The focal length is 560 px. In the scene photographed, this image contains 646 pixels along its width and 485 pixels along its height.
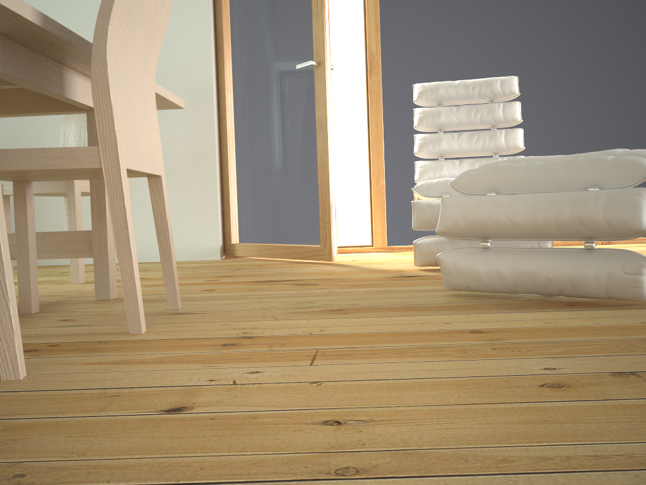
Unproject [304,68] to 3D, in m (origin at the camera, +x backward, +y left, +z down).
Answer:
(-2.90, 0.10, -0.81)

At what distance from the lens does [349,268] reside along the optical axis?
258 centimetres

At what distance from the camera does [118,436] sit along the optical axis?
694mm

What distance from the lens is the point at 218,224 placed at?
3.35 meters

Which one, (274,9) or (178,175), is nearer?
(274,9)

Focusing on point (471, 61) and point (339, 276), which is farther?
point (471, 61)

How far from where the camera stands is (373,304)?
5.20 ft

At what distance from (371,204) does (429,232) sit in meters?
0.40

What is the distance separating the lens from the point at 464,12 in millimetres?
3437

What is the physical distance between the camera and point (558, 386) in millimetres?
823

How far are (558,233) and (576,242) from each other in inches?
85.3

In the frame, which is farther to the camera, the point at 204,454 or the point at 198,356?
the point at 198,356

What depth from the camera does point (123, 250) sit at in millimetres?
1294

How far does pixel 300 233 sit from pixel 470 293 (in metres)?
1.38

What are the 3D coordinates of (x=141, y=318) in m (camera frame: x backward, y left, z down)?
(-1.31, 0.42, 0.22)

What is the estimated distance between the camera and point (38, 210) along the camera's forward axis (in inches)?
132

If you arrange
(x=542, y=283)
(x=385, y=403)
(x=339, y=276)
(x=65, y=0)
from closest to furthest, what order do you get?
(x=385, y=403) < (x=542, y=283) < (x=339, y=276) < (x=65, y=0)

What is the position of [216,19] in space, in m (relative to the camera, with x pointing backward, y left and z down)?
(-3.43, 0.66, -1.26)

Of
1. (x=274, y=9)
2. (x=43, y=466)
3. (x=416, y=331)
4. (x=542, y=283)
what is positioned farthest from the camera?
(x=274, y=9)

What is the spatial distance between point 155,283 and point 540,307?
1.48 m

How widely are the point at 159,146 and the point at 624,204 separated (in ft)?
4.12

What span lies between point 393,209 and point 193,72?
1462 mm

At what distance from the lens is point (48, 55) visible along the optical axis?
1.52m
